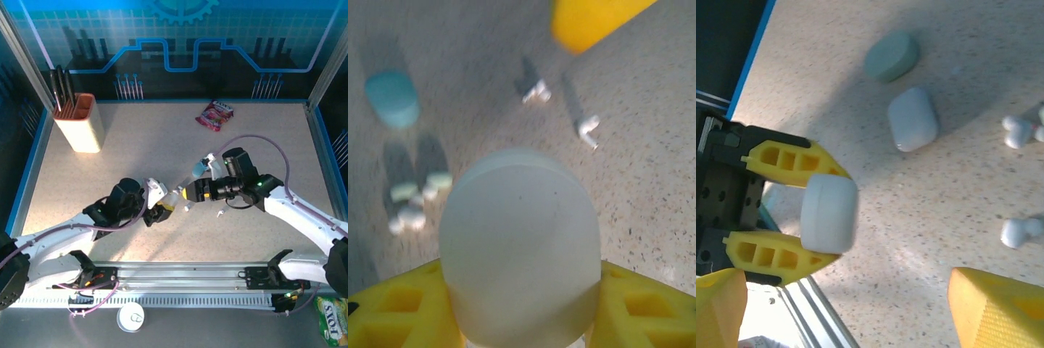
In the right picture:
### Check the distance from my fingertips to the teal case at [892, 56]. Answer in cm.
25.5 centimeters, roughly.

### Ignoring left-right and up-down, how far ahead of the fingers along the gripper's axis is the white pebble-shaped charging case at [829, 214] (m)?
It's 0.051 meters.

